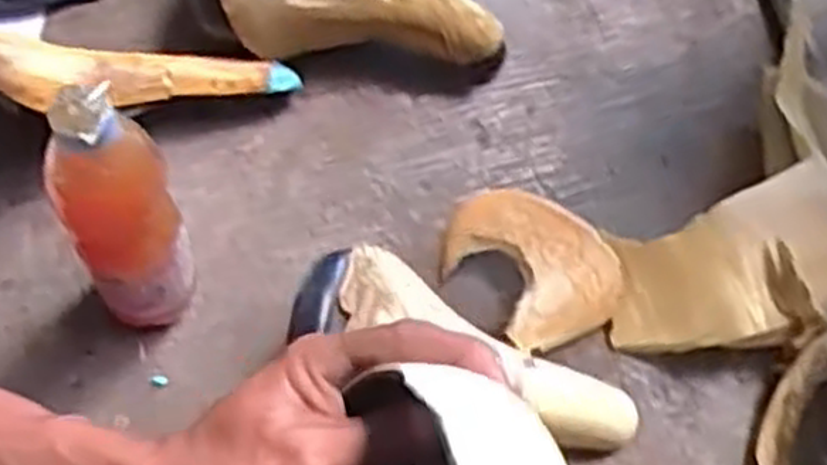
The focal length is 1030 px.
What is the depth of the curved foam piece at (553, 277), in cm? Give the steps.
Edges: (462, 199), (600, 328)
Physical size ≈ 13.1 cm
Size in the image = √((600 − 462)² + (328 − 199)²) = 189 px
Distance = focal length × physical size ÷ size in the image = 1030 × 13.1 ÷ 189 = 71.4 cm
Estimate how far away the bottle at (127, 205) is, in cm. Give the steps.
Edges: (62, 89), (178, 321)
Physical size ≈ 15.5 cm
Size in the image = √((178 − 62)² + (321 − 89)²) = 259 px
Distance = focal length × physical size ÷ size in the image = 1030 × 15.5 ÷ 259 = 61.6 cm
